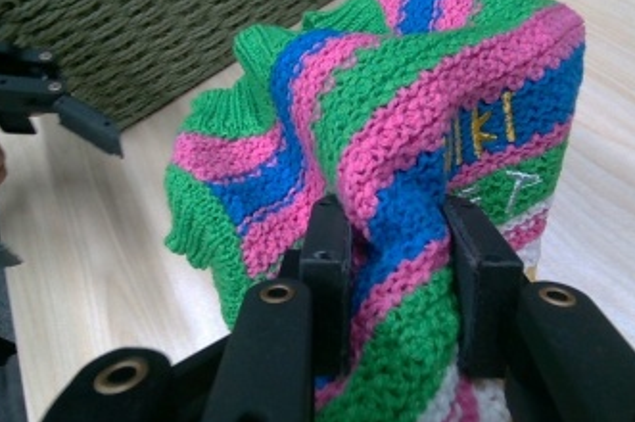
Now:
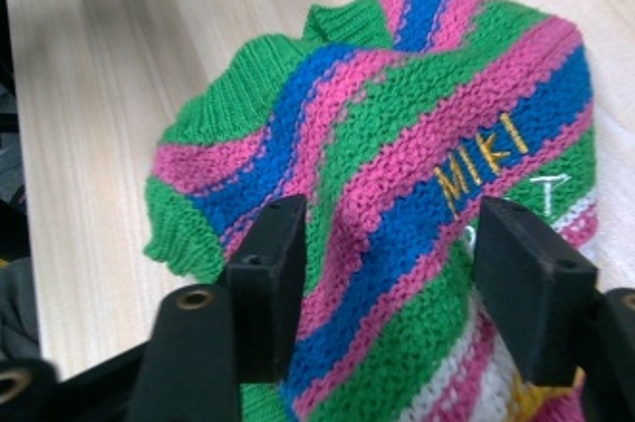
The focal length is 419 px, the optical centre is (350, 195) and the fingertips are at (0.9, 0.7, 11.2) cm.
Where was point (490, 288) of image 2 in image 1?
[284, 344]
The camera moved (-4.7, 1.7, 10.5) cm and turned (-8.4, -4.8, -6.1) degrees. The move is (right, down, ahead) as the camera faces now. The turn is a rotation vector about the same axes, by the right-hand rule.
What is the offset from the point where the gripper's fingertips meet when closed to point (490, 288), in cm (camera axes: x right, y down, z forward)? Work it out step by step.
In image 1: (284, 344)
Lens distortion: small
With the camera's turn undone = (284, 344) rotated by (8.4, 4.8, 6.1) degrees = (310, 271)
Shift in x = 310 - 490 = -180 px
Pixels from centre = 310 - 350 = -40 px
Depth = (focal length * move right - pixels from centre * move ahead) / shift = (419 * (-4.7) - (-40) * 10.5) / (-180) = (-1969.3 - (-420)) / (-180) = -1549.3 / (-180) = 8.6 cm
Right of the camera = (x - centre x) * depth / focal length = (490 - 350) * 8.6 / 419 = 2.9 cm
Down from the camera = (y - centre y) * depth / focal length = (288 - 195) * 8.6 / 419 = 1.9 cm
From the fingertips = (right, down, depth) - fingertips = (2.9, 1.9, 8.6) - (0.9, 0.7, 11.2) = (2.0, 1.2, -2.6) cm
If I closed now, would that point be between the fingertips? maybe
